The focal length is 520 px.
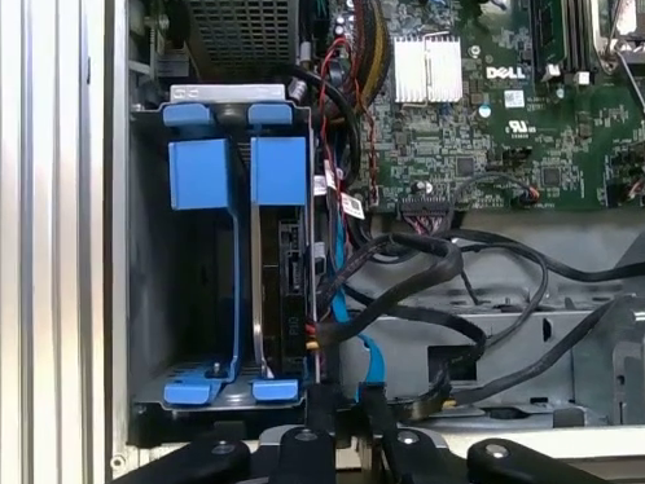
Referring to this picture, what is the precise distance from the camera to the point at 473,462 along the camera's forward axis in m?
0.095

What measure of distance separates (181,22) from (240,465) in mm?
199

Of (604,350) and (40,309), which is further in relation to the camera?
(40,309)

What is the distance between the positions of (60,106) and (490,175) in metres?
0.291

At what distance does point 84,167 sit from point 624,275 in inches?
13.35

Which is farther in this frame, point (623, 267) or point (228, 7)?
point (623, 267)

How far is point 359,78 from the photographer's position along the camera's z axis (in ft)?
0.926

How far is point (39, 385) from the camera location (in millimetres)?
317

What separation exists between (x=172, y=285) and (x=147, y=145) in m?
0.076

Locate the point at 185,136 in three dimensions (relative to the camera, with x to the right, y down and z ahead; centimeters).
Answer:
(-5.4, -4.1, 20.0)

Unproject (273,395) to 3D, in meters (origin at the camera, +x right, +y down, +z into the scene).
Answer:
(-0.018, 0.055, 0.183)

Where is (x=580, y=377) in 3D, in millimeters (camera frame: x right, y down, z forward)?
(124, 65, 248)

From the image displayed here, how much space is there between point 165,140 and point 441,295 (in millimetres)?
219

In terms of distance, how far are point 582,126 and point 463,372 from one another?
20.5cm

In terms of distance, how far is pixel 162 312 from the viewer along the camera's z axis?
9.27 inches

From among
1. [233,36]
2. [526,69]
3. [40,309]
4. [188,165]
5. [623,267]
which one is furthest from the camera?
[526,69]

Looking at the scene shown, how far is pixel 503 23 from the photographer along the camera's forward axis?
35.4cm

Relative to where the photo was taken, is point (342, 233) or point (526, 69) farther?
point (526, 69)

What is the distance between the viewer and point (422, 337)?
0.835ft

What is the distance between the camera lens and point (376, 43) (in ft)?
0.908

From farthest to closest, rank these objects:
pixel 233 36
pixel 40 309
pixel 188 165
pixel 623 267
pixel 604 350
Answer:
pixel 40 309
pixel 623 267
pixel 233 36
pixel 604 350
pixel 188 165

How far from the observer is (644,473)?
187 mm

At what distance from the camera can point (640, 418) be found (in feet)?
0.664
